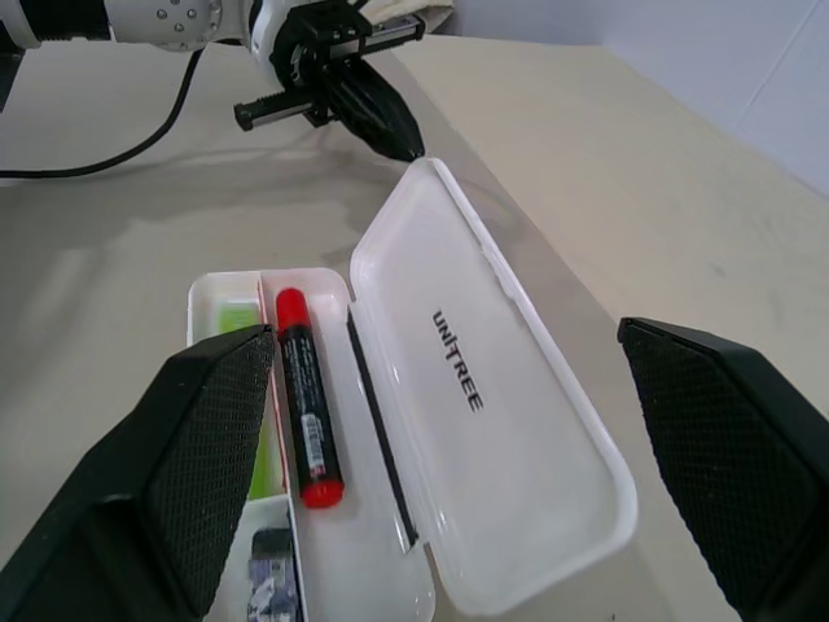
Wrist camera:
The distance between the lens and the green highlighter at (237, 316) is 10.9 in.
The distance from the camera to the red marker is 8.7 in.
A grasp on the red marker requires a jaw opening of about 0.7 in.
